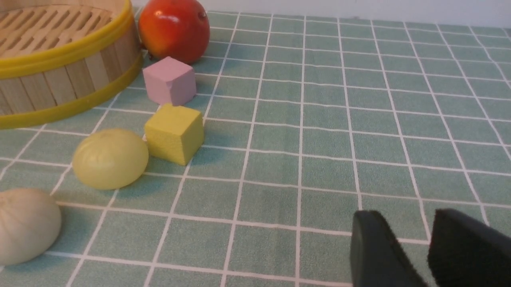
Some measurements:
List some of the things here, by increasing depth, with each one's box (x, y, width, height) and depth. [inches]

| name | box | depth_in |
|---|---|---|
| yellow potato | [72, 129, 77, 61] | 10.5 |
| yellow cube | [145, 104, 59, 61] | 11.3 |
| round wooden basket | [0, 0, 143, 129] | 12.4 |
| pink cube | [143, 57, 53, 49] | 13.5 |
| red apple | [138, 0, 72, 64] | 14.9 |

